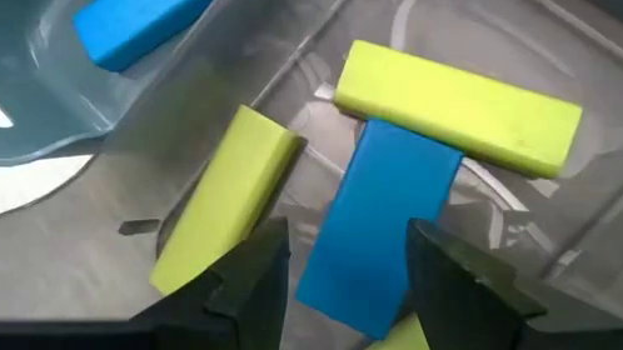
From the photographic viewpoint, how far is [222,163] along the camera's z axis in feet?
0.49

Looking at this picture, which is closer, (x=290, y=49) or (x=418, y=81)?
(x=418, y=81)

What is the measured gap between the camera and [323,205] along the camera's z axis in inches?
6.37

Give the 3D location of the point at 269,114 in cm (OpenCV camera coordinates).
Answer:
(-1.7, -2.5, 16.8)

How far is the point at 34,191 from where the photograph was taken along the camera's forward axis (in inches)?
7.76

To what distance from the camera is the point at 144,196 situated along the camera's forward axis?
18.3 centimetres

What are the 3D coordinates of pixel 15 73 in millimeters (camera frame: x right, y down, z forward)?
(-136, -47, 183)

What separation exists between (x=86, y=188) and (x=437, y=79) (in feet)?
0.53

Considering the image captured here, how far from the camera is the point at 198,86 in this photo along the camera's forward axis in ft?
0.56

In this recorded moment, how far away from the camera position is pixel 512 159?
0.13 metres

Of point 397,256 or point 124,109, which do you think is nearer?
point 397,256

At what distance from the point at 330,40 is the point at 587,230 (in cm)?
11.5

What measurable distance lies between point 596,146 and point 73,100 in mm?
217

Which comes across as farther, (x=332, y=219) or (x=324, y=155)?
(x=324, y=155)

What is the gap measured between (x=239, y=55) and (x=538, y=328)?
14.7cm

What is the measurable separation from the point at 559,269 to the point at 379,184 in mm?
70

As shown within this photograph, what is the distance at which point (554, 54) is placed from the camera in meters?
0.14

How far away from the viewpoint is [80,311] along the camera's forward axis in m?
0.19

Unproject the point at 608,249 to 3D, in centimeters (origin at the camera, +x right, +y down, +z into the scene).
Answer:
(10.0, 2.5, 13.7)

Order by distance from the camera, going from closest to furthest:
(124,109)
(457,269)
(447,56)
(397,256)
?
(457,269) → (397,256) → (447,56) → (124,109)

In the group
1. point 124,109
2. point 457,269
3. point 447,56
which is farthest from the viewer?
point 124,109

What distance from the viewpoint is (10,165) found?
0.442 ft

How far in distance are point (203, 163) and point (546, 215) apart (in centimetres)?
13.4
